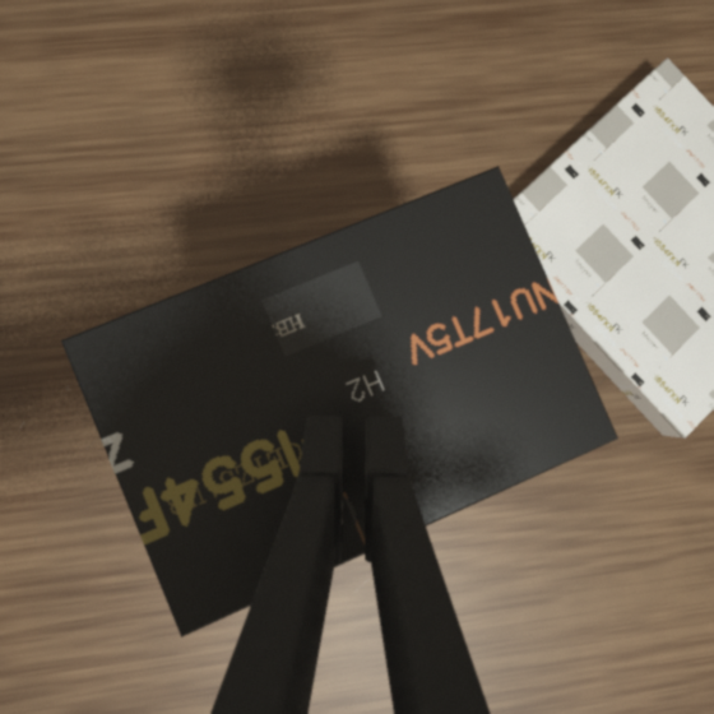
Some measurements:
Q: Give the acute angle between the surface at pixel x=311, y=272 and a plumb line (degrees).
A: 90
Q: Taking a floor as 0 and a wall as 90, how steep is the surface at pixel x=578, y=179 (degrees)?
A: 0
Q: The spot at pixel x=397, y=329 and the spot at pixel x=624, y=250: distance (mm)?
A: 238
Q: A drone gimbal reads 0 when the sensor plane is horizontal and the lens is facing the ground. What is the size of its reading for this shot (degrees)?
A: 5
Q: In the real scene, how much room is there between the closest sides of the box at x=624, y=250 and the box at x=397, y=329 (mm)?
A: 59
